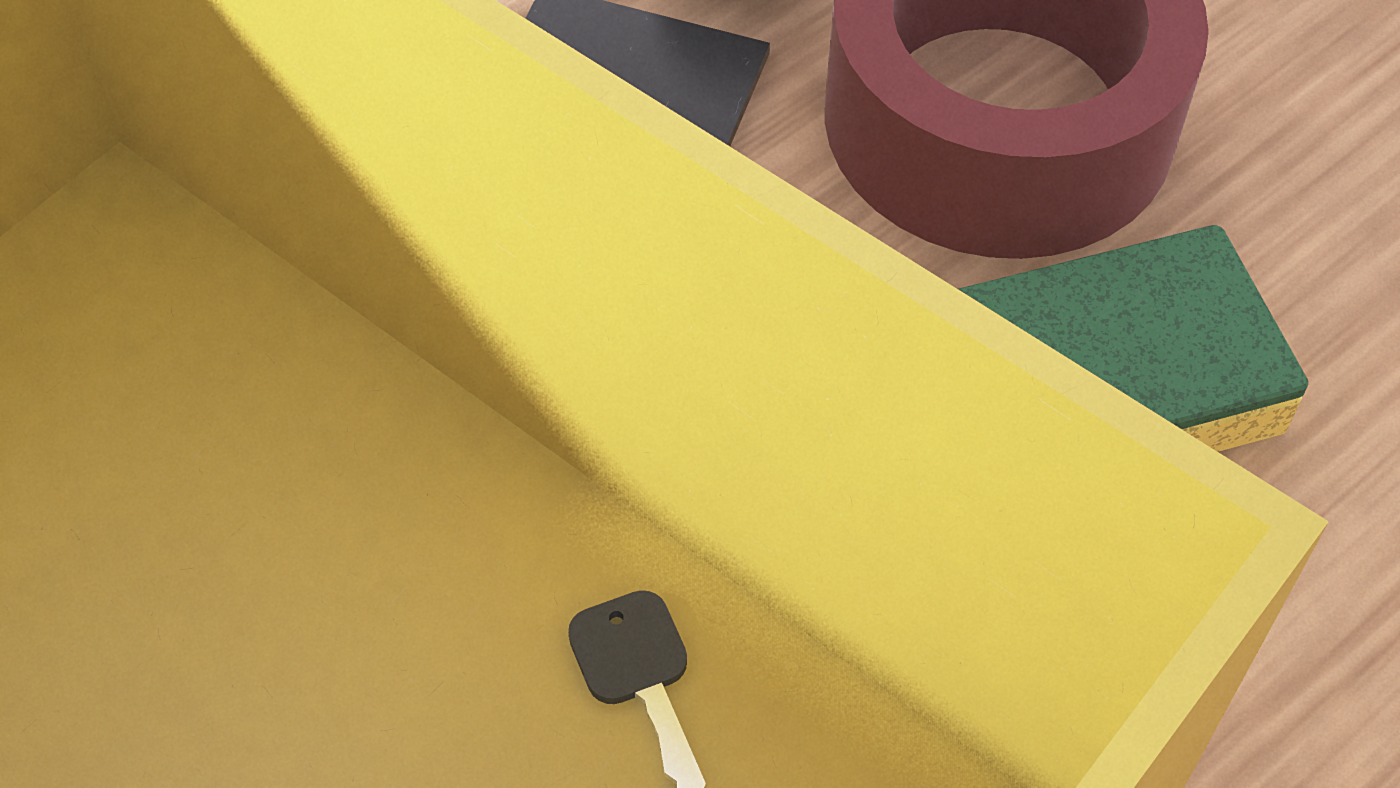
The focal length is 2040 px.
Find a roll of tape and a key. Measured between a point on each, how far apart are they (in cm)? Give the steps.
Roll of tape: at (1004, 155), depth ~ 57.9 cm
Key: at (638, 669), depth ~ 53.6 cm
Offset in the image plane ~ 17.3 cm
Depth offset = 57.9 - 53.6 = 4.3 cm
Straight-line distance = sqrt(offset in the image plane**2 + depth offset**2) = sqrt(17.3**2 + 4.3**2) = 17.8 cm
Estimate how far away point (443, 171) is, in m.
0.500
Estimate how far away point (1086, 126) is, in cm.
58.4
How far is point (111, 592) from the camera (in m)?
0.551
